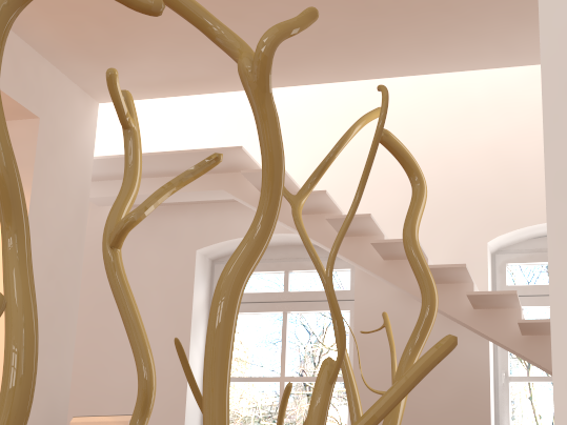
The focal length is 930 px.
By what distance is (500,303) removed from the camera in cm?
580

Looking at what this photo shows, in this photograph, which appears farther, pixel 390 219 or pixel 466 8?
pixel 390 219

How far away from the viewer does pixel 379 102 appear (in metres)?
7.38

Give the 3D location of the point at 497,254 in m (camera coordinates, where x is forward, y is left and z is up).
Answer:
(7.10, -1.64, -0.32)

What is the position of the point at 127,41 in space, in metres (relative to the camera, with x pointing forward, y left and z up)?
(5.74, 0.95, 1.04)

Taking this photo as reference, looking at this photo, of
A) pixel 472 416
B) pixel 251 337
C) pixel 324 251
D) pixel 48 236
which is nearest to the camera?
pixel 48 236

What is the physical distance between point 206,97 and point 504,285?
114 inches

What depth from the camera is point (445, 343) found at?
51cm

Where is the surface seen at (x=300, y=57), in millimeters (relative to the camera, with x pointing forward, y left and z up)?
(5834, -106, 965)

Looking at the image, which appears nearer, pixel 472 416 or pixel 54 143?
pixel 54 143

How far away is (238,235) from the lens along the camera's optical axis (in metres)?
7.40

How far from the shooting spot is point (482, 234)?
682cm

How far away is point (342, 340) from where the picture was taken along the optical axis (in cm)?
54

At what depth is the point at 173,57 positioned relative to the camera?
5915 millimetres

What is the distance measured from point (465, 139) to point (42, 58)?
313 cm

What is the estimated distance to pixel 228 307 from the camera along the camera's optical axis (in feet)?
1.86

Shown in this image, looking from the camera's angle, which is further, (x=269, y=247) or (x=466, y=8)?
(x=269, y=247)

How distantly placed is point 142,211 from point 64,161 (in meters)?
5.71

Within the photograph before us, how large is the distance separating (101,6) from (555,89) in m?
5.28

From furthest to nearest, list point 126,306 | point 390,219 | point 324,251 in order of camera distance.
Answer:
point 324,251 → point 390,219 → point 126,306

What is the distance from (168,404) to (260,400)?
6.94ft

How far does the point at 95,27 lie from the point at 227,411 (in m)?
5.29

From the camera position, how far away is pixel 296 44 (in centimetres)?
568
